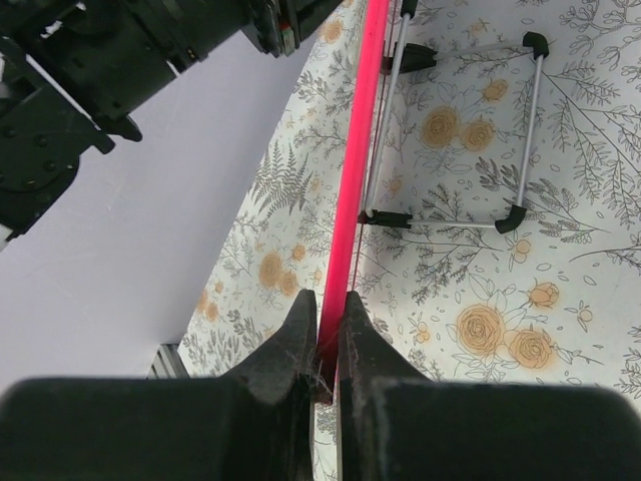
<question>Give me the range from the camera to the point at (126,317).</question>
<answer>The range from the camera to the point at (126,317) is 25.8 in.</answer>
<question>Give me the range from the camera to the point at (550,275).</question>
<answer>The range from the camera to the point at (550,275) is 11.9 in.</answer>
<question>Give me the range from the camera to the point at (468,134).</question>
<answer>The range from the camera to the point at (468,134) is 14.5 in.</answer>
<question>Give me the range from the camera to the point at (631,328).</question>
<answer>The range from the camera to the point at (631,328) is 10.3 in.</answer>
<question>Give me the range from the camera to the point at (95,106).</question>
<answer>The range from the camera to the point at (95,106) is 9.4 in.</answer>
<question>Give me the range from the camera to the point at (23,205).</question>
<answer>The range from the camera to the point at (23,205) is 9.4 in.</answer>
